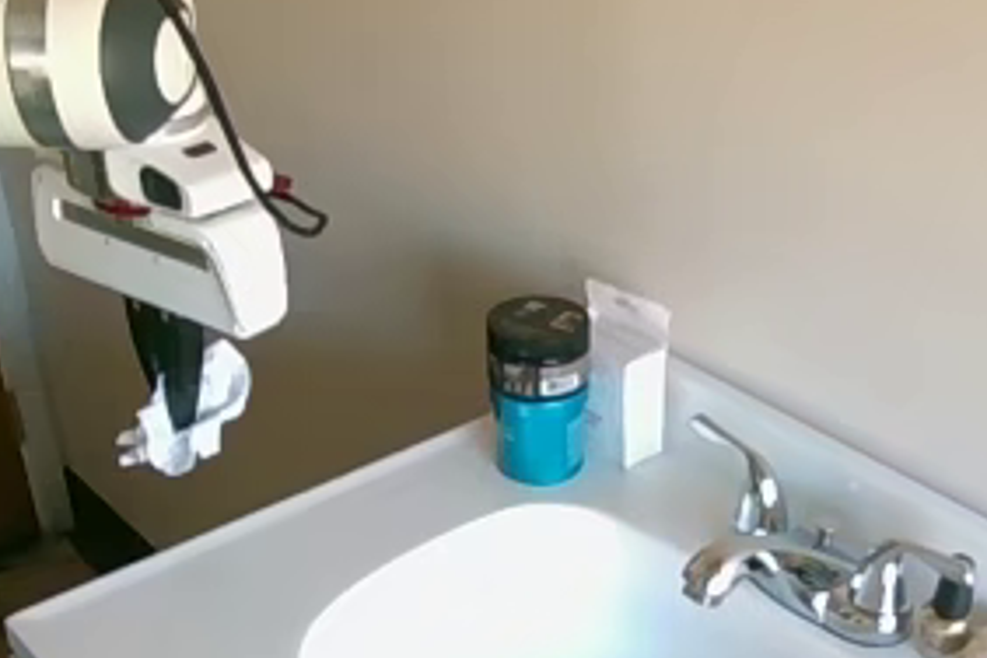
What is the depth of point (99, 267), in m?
0.89
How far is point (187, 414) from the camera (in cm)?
94.0
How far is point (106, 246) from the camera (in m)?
0.88
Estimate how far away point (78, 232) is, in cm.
89.0
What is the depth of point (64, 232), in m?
0.90
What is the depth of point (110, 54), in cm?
69.1
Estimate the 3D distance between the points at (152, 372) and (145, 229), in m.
0.11
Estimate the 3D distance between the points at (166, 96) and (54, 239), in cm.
22.8
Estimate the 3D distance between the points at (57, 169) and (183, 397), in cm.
16.2
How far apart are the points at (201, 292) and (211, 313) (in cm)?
1.4
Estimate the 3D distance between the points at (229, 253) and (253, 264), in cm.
1.8
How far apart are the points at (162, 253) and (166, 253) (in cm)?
0.4
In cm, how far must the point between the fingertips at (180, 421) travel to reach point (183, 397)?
2.8
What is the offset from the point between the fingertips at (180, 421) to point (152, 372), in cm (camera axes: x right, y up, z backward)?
-1.0, 3.1, 2.6
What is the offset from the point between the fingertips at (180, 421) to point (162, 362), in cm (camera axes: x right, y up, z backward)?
0.1, 3.7, 3.8
